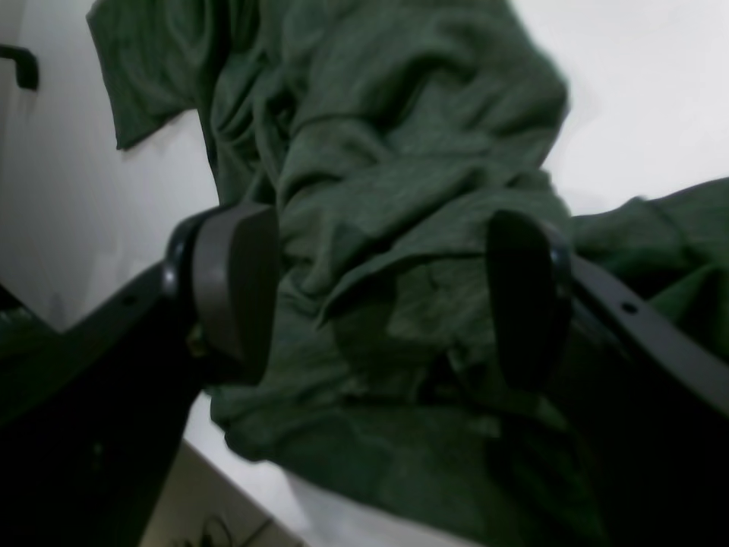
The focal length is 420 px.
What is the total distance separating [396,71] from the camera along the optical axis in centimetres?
17.1

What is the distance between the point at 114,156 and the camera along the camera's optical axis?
1.152 ft

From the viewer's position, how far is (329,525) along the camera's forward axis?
26.3 cm

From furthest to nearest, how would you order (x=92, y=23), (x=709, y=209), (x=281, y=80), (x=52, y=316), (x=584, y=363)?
1. (x=52, y=316)
2. (x=92, y=23)
3. (x=281, y=80)
4. (x=709, y=209)
5. (x=584, y=363)

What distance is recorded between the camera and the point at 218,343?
84 millimetres

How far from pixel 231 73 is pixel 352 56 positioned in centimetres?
9.4

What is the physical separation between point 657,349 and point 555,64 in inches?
5.07

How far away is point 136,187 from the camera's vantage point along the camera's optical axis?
1.106ft

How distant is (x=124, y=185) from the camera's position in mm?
348

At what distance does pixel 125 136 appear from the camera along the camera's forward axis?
332 millimetres

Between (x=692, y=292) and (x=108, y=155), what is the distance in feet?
1.336

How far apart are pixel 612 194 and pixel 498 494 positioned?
13.2cm

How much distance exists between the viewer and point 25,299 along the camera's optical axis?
546 millimetres

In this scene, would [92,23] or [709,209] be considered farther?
[92,23]

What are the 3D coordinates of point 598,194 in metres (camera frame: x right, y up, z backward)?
(0.086, 0.029, -0.150)

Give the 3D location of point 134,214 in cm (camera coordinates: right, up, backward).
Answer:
(-18.9, 4.8, -34.8)

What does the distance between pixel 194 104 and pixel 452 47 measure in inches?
7.25

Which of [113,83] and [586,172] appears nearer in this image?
[586,172]

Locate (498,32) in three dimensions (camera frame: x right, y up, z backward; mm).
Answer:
(50, 90, -153)

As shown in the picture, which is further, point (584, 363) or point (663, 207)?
point (663, 207)

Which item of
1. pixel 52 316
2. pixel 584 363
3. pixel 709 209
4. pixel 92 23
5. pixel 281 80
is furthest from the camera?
pixel 52 316

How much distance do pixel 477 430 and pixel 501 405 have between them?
0.019 metres

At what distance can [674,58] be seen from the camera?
0.131m
